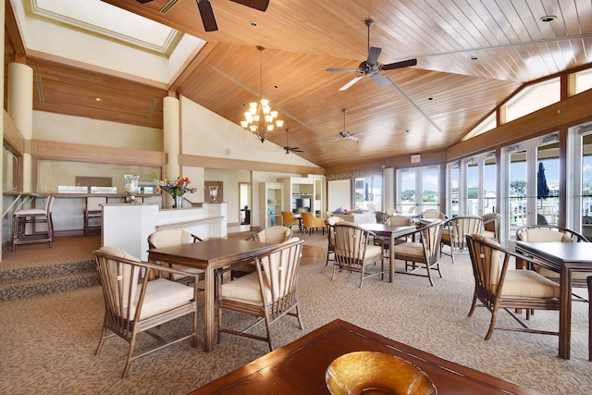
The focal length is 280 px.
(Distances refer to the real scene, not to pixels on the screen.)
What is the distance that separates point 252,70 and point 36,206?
18.5ft

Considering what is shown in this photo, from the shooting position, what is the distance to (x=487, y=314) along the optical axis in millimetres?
2850

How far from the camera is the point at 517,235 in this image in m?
3.22

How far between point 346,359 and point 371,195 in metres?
9.98

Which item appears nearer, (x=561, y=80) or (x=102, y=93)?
(x=561, y=80)

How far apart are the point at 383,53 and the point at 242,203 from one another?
9.79 m

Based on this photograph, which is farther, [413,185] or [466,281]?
[413,185]

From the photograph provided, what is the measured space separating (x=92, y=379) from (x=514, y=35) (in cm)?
524

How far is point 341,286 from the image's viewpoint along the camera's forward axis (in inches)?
149

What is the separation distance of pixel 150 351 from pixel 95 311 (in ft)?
4.94

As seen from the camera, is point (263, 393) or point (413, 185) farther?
point (413, 185)

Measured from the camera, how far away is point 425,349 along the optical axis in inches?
87.6

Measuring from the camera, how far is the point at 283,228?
10.8 ft

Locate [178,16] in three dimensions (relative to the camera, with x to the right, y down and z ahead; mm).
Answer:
(-1757, -2700, 4219)

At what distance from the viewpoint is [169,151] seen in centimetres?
787

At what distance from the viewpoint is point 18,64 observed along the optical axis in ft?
18.7

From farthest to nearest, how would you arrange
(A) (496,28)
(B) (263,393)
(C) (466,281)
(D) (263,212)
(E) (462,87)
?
(D) (263,212) > (E) (462,87) > (C) (466,281) > (A) (496,28) > (B) (263,393)

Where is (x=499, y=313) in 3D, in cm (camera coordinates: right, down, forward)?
(207, 118, 289)

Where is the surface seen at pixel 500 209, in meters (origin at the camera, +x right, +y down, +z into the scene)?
(4.39, 0.26, 6.07)

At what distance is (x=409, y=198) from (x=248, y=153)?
553 centimetres

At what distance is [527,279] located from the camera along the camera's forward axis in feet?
7.67

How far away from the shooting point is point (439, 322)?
2.70 m

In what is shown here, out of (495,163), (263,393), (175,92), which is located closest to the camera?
(263,393)
